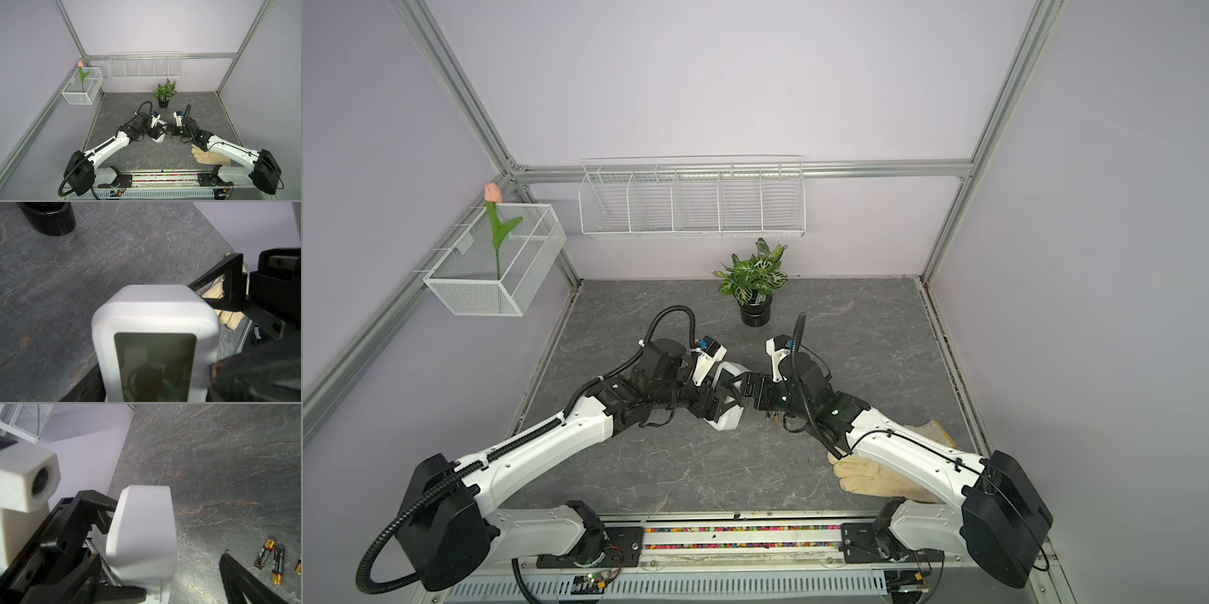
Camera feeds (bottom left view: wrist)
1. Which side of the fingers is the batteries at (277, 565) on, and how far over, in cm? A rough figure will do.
Right 16 cm
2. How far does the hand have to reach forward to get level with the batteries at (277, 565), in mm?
About 48 mm
